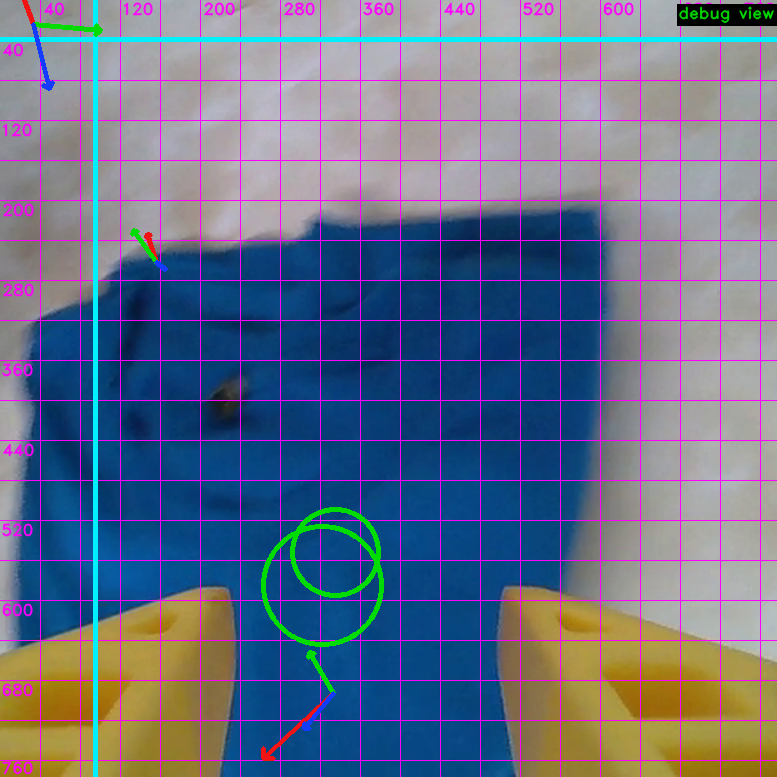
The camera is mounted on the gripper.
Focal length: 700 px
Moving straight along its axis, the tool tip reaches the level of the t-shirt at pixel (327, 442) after 12.6cm.
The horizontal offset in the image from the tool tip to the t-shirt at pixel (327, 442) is 1.2cm left.
